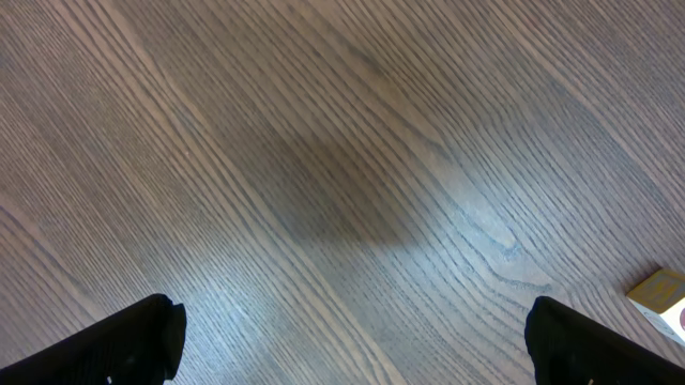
Question: The wooden cube, left or right of the fingertips, and how much? I need it in millimeters. Number only. Use signs: + is right.
Answer: 192

Question: how far in front of the tool tip is the wooden cube, along the approach
I need it in millimeters. Number only.
Answer: 92

